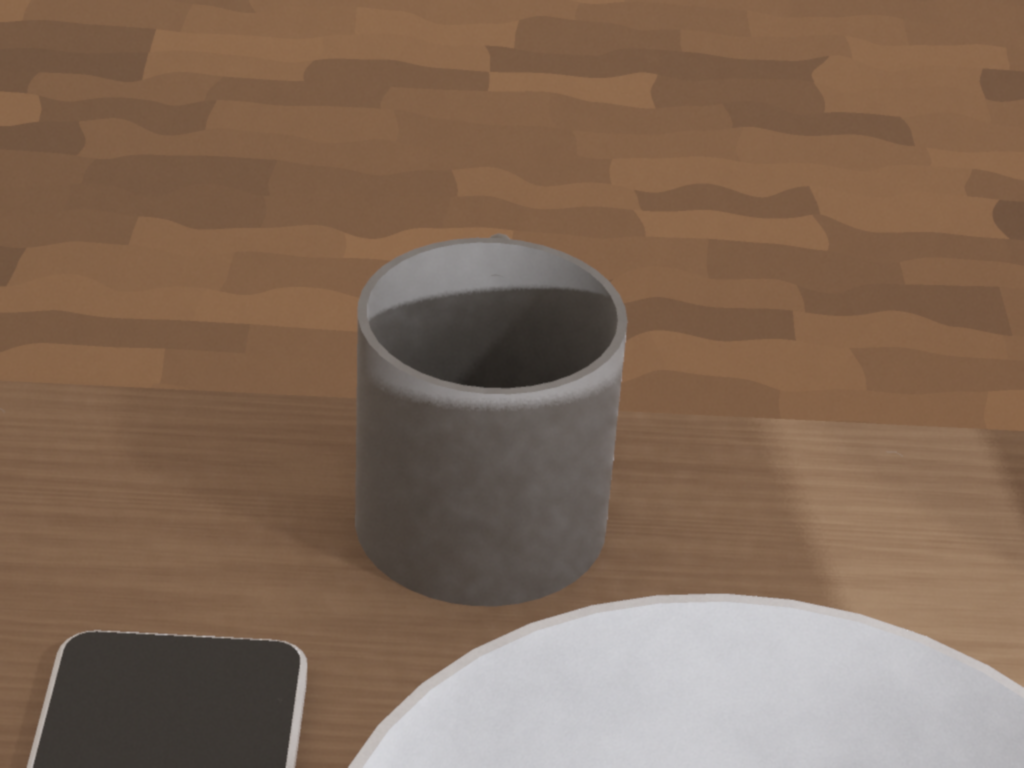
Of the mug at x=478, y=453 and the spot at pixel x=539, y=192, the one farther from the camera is the spot at pixel x=539, y=192.
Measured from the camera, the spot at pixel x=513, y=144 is 2.2 m away.
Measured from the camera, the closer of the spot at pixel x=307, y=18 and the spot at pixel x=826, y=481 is the spot at pixel x=826, y=481.
